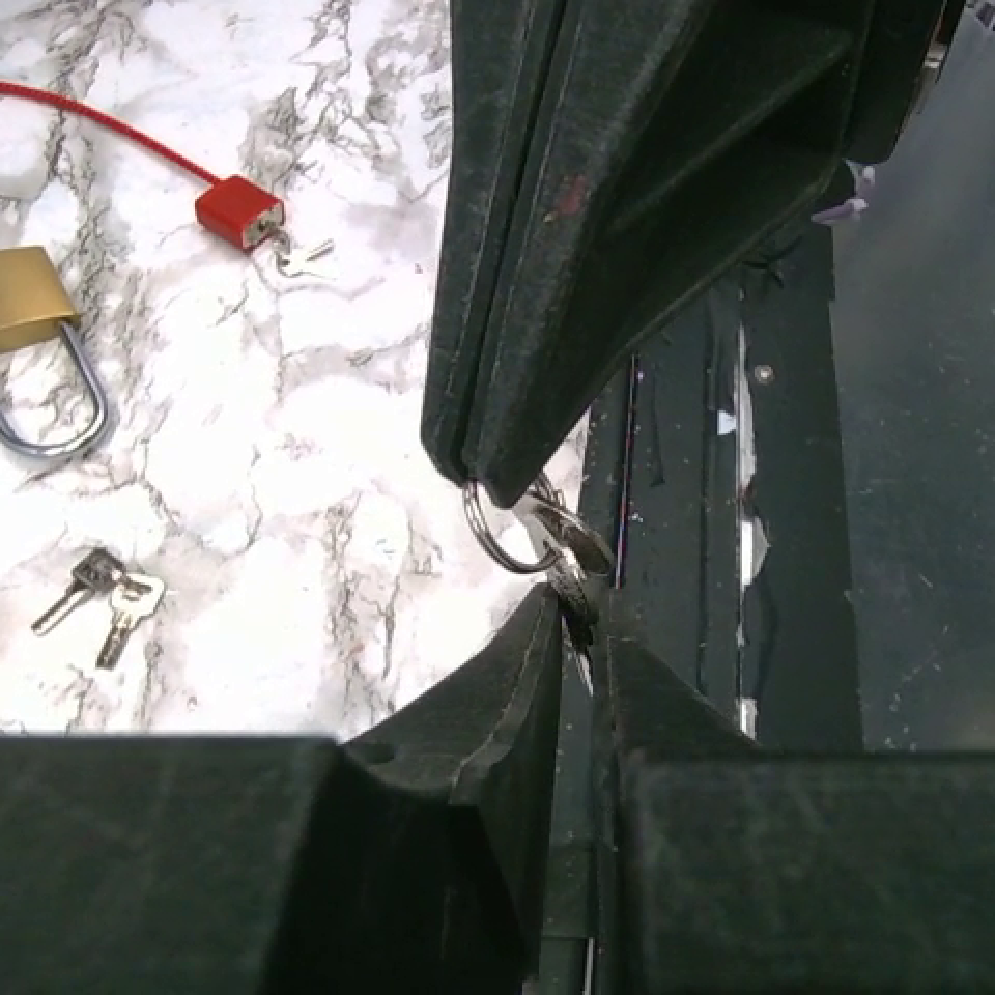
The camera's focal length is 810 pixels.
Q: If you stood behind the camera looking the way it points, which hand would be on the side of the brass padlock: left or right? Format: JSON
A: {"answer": "left"}
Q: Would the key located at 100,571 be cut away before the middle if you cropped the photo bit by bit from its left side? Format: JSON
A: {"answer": "yes"}
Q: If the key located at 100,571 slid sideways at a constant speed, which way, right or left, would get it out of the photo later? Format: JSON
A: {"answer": "right"}
